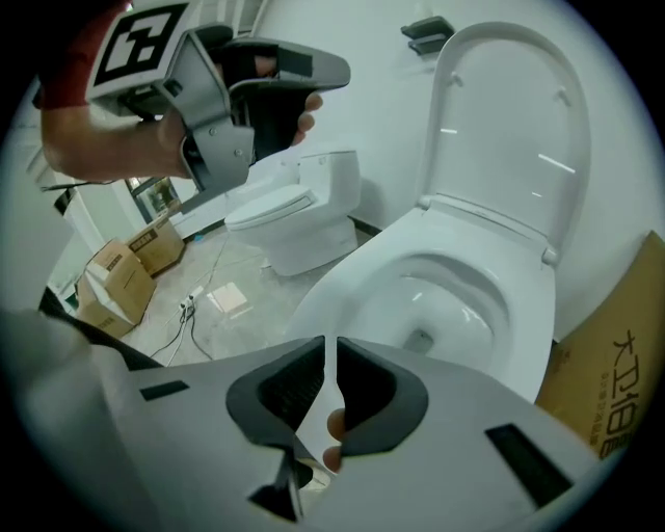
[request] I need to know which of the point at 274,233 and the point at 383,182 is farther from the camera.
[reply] The point at 383,182.
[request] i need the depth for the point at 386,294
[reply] 0.357 m.
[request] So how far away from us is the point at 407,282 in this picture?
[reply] 0.367 m.
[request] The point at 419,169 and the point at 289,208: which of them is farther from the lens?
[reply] The point at 289,208.
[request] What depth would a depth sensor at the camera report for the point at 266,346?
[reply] 0.605 m.
